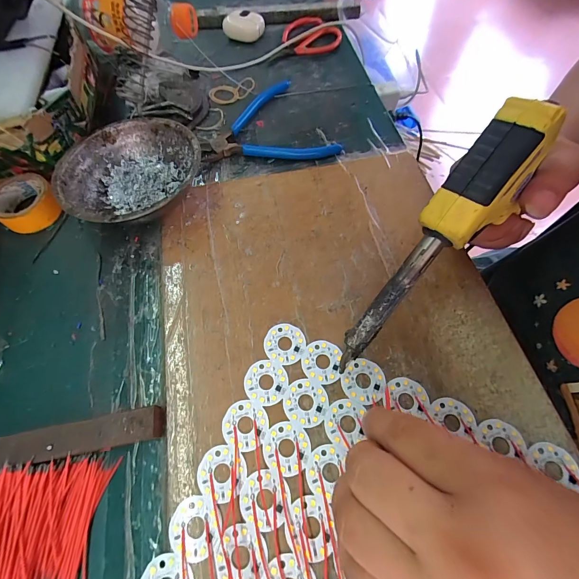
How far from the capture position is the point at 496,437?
21.3cm

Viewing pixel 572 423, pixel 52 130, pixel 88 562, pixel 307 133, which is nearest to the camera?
pixel 88 562

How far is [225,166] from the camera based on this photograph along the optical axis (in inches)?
12.51

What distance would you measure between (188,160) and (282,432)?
0.824 feet

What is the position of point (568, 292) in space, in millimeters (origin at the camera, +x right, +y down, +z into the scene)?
(202, 1, 235)

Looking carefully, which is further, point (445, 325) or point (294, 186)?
point (294, 186)

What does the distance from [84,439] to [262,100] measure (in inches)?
14.62

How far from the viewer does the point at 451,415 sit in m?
0.22

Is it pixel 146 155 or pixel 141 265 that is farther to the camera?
pixel 146 155

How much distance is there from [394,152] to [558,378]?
244 millimetres

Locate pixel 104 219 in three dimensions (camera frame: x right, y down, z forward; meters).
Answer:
(-0.145, -0.056, 0.236)

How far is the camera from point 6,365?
0.762 ft

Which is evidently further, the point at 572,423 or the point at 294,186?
the point at 294,186

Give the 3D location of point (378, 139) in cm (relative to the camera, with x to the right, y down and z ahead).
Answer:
(9.7, -16.6, 33.8)

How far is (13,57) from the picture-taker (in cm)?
27.3

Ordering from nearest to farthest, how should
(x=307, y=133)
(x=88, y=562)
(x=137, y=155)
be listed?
(x=88, y=562)
(x=137, y=155)
(x=307, y=133)

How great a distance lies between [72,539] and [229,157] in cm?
32.6

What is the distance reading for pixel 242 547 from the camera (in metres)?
0.19

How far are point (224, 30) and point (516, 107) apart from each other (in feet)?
1.36

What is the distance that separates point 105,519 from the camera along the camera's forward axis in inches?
7.72

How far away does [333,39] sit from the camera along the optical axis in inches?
16.40

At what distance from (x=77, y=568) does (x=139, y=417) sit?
8.5 centimetres

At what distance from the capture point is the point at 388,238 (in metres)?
0.28
